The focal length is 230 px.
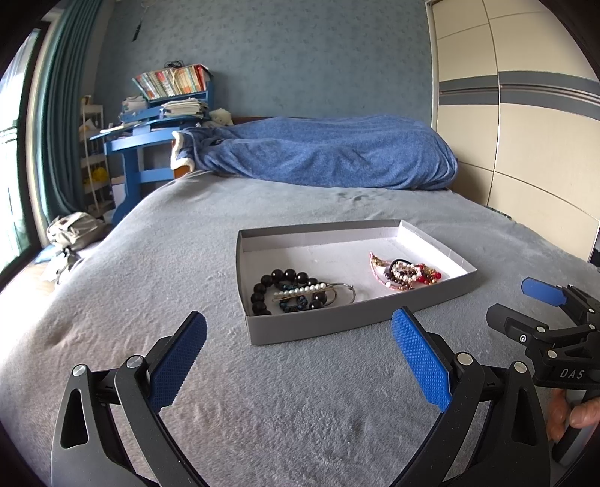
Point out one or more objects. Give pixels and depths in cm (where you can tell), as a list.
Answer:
- grey bedspread (300, 393): 14.6 cm
- black bead bracelet (281, 279)
- pearl hair clip (300, 291): 23.8 cm
- thin metal hoop (347, 290)
- shallow grey cardboard tray (338, 322): 19.6 cm

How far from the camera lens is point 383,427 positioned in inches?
4.56

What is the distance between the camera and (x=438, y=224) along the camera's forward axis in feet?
1.730

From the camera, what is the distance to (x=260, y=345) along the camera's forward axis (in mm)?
188

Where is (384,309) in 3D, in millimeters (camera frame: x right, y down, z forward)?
(81, 59, 206)

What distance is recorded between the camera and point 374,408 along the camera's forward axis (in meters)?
0.132

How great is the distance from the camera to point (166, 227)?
41.2cm

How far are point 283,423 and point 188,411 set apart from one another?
0.225 feet

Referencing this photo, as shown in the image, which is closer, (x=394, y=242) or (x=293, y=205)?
(x=394, y=242)

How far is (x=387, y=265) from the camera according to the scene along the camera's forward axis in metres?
0.318

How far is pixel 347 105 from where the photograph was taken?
1568 mm

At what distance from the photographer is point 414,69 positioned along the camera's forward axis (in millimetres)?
1426

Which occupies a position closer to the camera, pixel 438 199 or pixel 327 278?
pixel 327 278

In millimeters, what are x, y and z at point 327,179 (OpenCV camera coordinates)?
(118, -295, 958)

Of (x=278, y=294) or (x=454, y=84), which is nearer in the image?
(x=278, y=294)

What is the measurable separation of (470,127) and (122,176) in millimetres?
2780

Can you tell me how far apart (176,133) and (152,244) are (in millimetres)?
748

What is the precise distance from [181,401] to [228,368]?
0.050 meters
